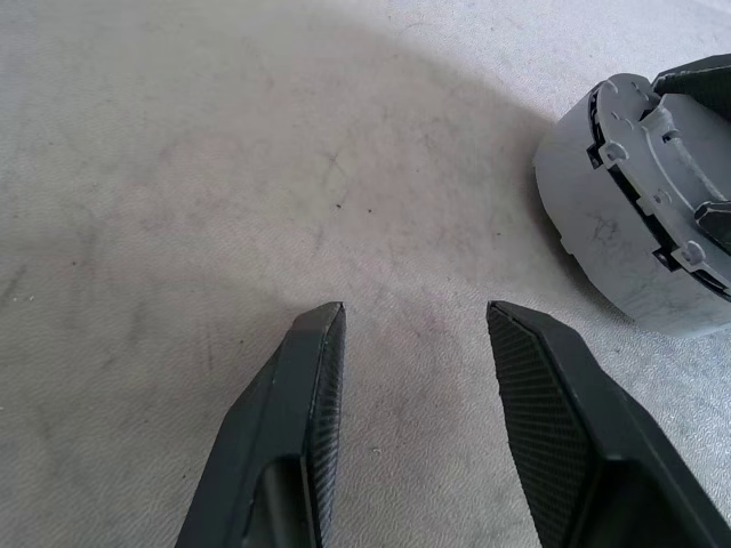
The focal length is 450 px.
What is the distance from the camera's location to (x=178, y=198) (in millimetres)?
102

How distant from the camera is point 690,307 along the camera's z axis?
0.118 m

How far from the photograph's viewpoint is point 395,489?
0.091 m

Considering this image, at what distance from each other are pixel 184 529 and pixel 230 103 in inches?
4.10

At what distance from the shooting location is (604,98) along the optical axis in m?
0.135

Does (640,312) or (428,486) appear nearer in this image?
(428,486)

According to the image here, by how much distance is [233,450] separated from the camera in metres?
0.061

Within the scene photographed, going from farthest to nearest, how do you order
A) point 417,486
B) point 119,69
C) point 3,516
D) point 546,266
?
point 546,266 > point 119,69 > point 417,486 > point 3,516

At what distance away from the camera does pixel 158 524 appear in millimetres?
75

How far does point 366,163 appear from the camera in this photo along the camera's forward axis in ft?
0.425

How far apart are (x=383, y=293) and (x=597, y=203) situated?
2.64 inches

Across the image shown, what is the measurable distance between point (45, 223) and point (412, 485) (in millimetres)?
92

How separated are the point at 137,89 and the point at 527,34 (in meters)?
0.178

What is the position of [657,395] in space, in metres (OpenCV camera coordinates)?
(0.087, 0.036, 0.133)

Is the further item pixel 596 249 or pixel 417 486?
pixel 596 249

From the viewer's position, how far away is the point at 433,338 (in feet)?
0.364

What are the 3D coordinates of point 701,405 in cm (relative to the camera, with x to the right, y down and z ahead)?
(10.4, 4.1, 13.7)

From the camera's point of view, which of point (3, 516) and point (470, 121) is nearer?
point (3, 516)

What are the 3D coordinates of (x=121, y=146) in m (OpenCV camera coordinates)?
(-0.057, -0.030, 0.103)

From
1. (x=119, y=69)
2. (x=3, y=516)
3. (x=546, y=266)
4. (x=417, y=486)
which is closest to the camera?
(x=3, y=516)

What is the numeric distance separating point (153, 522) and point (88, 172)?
0.073m

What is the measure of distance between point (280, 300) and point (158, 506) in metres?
0.045

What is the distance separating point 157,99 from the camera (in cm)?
11.3
